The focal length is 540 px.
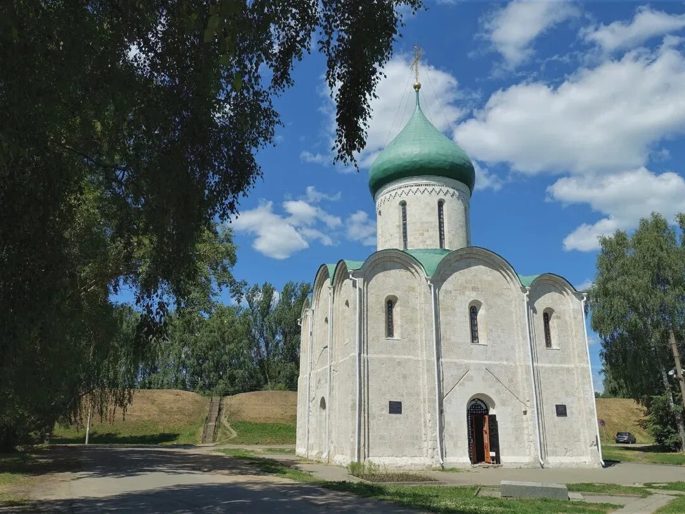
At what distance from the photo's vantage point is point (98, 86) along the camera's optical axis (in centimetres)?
644

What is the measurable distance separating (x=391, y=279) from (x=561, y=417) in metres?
7.31

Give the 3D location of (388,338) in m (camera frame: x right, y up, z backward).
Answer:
(1.47, -2.61, -17.38)

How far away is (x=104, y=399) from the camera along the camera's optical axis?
67.2ft

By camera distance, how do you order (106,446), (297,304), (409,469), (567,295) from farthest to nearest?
(297,304) → (106,446) → (567,295) → (409,469)

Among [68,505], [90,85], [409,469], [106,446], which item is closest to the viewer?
[90,85]

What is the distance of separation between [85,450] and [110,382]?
6.47 m

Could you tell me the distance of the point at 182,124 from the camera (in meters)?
6.88

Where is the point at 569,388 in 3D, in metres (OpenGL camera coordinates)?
(7.76, -4.48, -18.70)

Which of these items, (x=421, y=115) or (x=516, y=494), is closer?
(x=516, y=494)

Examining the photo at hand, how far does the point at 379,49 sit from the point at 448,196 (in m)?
14.2

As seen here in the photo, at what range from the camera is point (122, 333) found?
65.1 ft

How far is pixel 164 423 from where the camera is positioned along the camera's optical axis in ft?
121

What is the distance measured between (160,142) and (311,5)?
2588 mm

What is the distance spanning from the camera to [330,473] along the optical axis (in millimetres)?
14762

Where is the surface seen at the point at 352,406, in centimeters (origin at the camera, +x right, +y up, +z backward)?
(31, -449, -1638)

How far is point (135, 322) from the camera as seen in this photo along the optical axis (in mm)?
24443

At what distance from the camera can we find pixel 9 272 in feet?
20.7

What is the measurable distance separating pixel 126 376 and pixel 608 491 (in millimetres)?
19039

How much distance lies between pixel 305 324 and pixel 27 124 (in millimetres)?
18754

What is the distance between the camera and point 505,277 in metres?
19.2

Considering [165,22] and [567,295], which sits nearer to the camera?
[165,22]

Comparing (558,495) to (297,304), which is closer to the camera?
(558,495)
